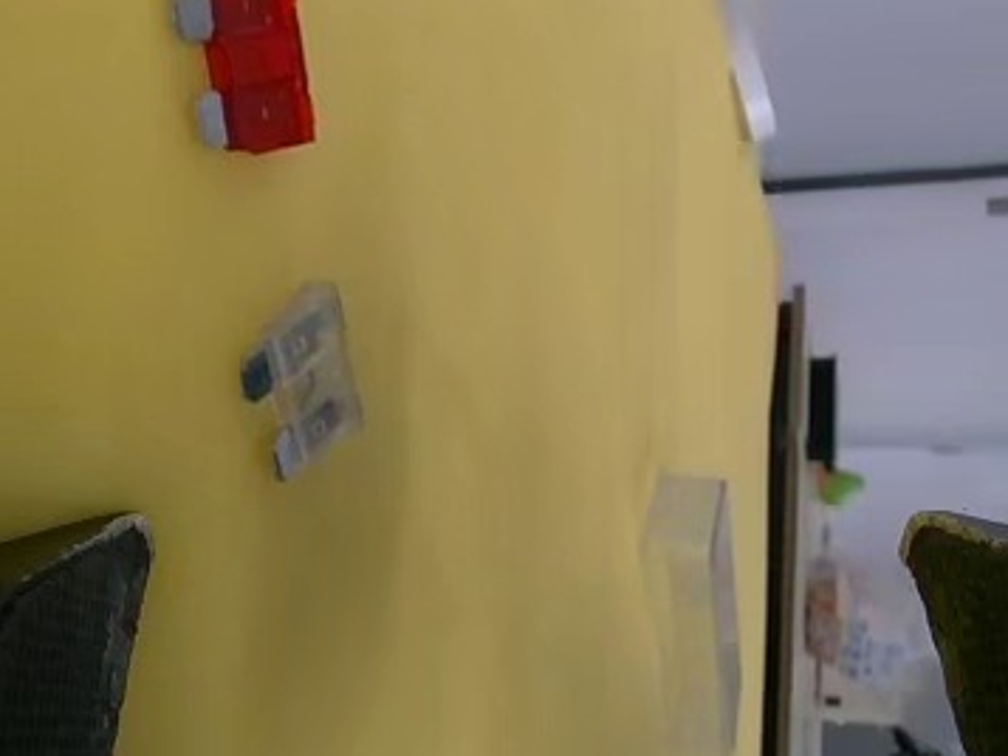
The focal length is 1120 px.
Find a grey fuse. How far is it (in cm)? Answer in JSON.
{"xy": [306, 385], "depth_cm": 13.1}
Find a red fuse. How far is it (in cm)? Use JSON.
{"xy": [252, 55], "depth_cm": 11.1}
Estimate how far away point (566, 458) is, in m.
0.24
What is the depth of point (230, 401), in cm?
11.8
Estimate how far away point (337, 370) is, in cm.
13.8
